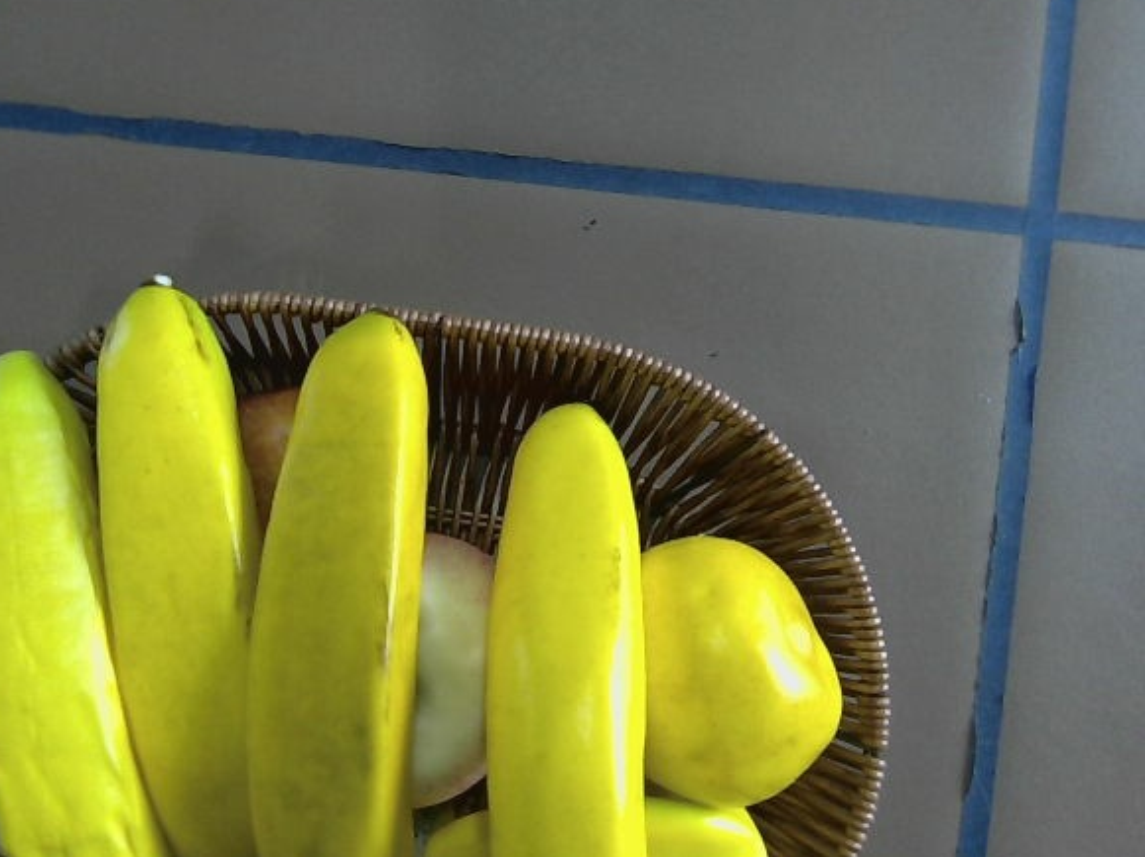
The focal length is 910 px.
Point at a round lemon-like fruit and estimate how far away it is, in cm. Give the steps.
Pixel: (743, 696)
Endpoints: (739, 543), (745, 805)
Apparent size = sqrt((745 - 739)**2 + (805 - 543)**2) = 262 px
Actual size ~ 7.2 cm
Depth = focal length * actual size / apparent size = 910 * 7.2 / 262 = 25.0 cm
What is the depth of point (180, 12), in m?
0.337
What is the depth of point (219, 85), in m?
0.336
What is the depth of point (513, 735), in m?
0.220
